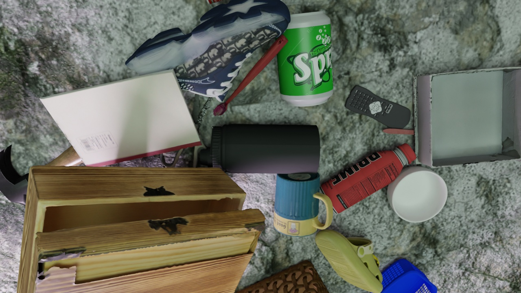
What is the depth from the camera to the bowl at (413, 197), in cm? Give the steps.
Edges: (386, 193), (448, 193)
Physical size across the view ≈ 11.5 cm
Size in the image = 448 - 386 = 62 px
Focal length ≈ 370 px
Distance = focal length * physical size / size in the image = 370 * 11.5 / 62 = 68.6 cm
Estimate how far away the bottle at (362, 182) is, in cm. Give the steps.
Edges: (329, 198), (412, 150)
Physical size across the view ≈ 17.7 cm
Size in the image = sqrt((412 - 329)^2 + (198 - 150)^2) = 96 px
Distance = focal length * physical size / size in the image = 370 * 17.7 / 96 = 68.2 cm
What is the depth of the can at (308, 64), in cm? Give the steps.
Edges: (302, 13), (306, 106)
Physical size across the view ≈ 15.0 cm
Size in the image = sqrt((306 - 302)^2 + (106 - 13)^2) = 93 px
Distance = focal length * physical size / size in the image = 370 * 15.0 / 93 = 59.7 cm
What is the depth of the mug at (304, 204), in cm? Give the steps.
Edges: (302, 172), (302, 236)
Physical size across the view ≈ 11.6 cm
Size in the image = 236 - 172 = 64 px
Distance = focal length * physical size / size in the image = 370 * 11.6 / 64 = 67.1 cm
